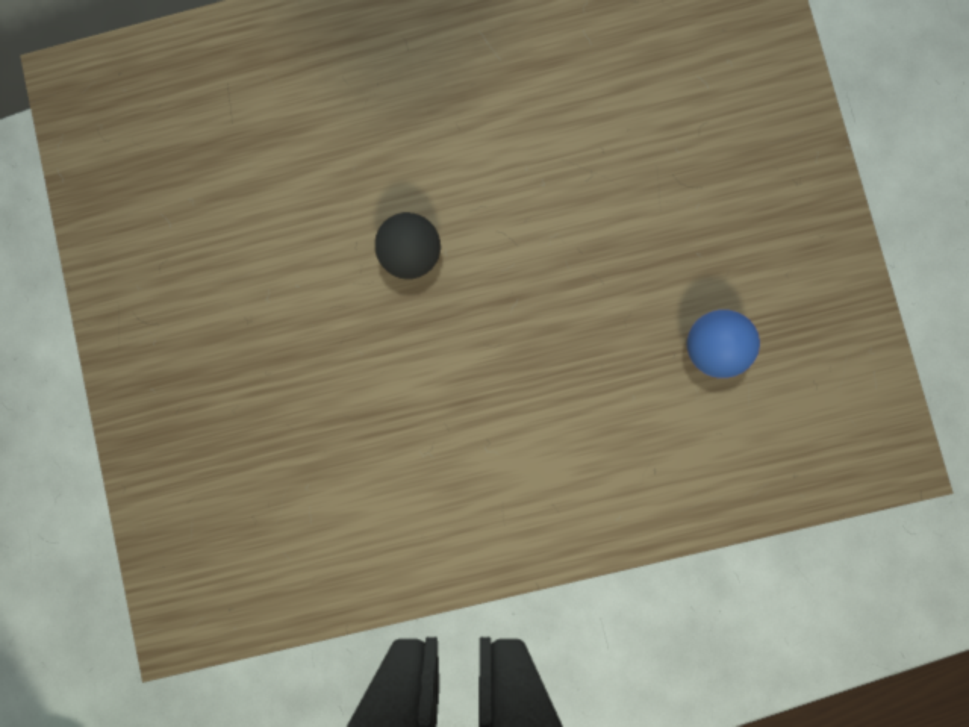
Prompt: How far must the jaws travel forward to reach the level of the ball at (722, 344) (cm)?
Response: About 23.6 centimeters, forward only.

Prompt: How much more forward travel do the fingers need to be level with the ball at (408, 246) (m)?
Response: It's 0.271 meters.

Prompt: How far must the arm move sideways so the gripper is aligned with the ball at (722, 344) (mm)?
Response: 136 millimeters to the right, more or less.

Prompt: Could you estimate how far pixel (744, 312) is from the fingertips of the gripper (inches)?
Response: The gap is 12.9 inches.

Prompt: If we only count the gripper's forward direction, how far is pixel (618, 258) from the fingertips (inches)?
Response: Still 11.8 inches.

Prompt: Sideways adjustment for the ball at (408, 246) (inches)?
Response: It's 1.5 inches to the left.

